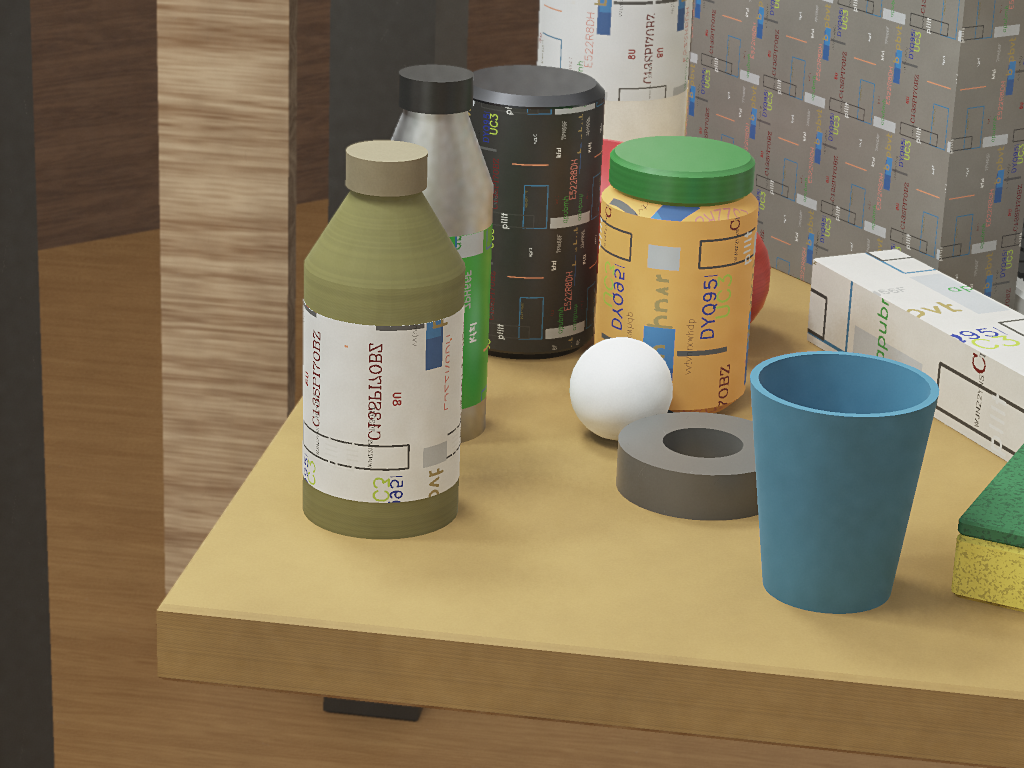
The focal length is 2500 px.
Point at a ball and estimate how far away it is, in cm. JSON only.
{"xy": [619, 385], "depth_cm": 101.6}
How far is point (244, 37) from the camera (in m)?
2.630
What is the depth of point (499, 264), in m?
1.112
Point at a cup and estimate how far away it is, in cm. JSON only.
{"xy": [836, 474], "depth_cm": 86.6}
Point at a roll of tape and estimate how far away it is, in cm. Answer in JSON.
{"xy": [689, 466], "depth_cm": 96.7}
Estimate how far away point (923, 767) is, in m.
2.676
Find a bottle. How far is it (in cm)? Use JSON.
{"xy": [383, 355], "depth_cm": 91.3}
